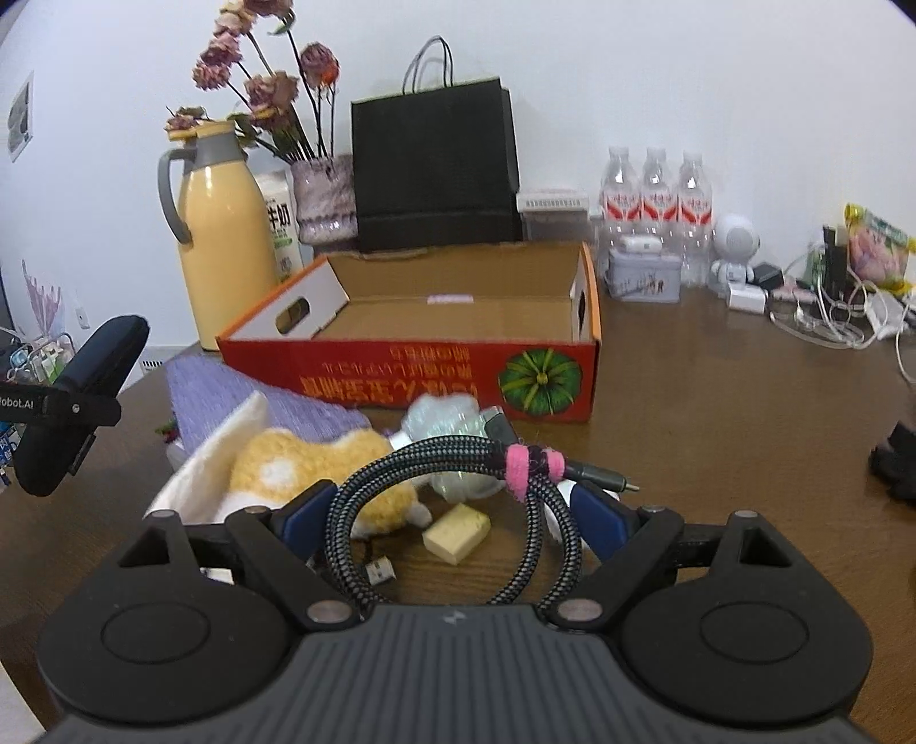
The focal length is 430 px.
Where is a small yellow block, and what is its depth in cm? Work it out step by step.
Pixel: (462, 528)
Edge pixels: (434, 555), (478, 511)
Size in the image = √((478 − 434)² + (555 − 511)²) = 62 px
Real size ≈ 3.3 cm
Distance = focal length × real size / size in the image = 430 × 3.3 / 62 = 22.9 cm
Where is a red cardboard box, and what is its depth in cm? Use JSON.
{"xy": [501, 324], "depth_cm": 45.3}
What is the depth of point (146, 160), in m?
0.783
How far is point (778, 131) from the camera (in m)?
0.470
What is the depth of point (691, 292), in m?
0.581
